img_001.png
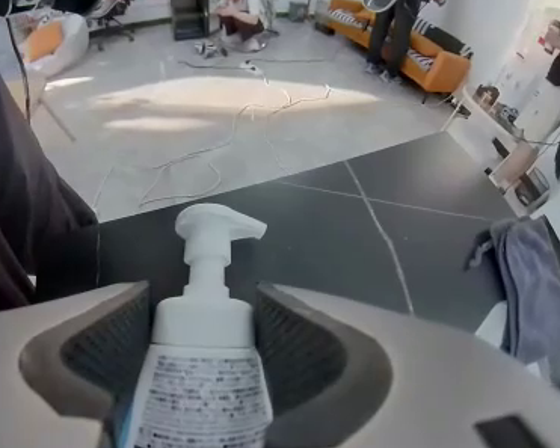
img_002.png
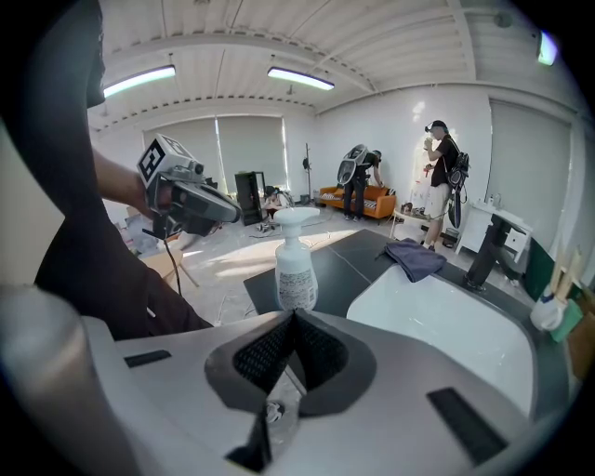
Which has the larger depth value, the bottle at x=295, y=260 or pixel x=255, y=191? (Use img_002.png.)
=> Probably pixel x=255, y=191.
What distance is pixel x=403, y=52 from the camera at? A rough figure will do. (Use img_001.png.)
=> It's about 1.8 m away.
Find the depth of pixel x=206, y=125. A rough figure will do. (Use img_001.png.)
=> 1.3 m, roughly.
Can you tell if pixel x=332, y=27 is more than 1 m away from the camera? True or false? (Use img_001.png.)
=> true
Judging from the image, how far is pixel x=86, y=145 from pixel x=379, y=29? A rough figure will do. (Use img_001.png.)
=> About 2.8 m apart.
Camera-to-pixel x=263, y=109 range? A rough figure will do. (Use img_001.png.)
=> Roughly 1.5 m from the viewpoint.
